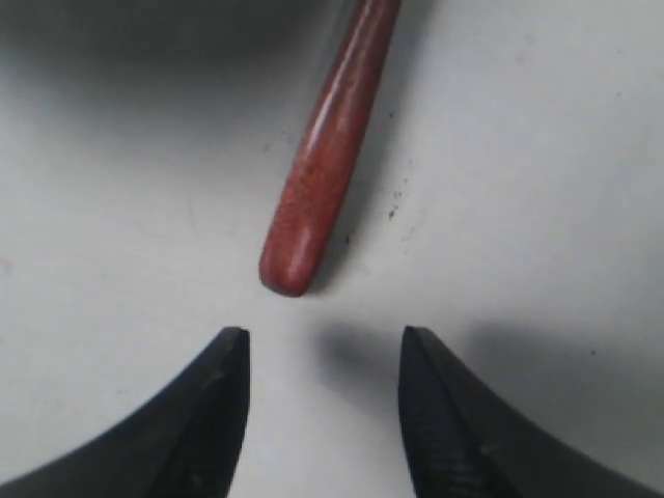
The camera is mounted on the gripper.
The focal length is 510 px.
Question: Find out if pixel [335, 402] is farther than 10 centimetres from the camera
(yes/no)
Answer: Yes.

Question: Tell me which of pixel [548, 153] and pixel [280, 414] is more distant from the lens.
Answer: Pixel [280, 414].

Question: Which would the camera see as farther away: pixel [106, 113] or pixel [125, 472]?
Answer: Pixel [106, 113].

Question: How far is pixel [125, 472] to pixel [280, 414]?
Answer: Approx. 9.7 centimetres.

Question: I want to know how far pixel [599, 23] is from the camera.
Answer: Approx. 12.1 centimetres.

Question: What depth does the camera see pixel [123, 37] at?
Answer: Approx. 12.1 centimetres.

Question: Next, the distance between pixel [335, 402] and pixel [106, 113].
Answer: Approx. 10.3 centimetres.

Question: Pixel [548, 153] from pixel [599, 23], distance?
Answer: Approx. 3.1 centimetres.

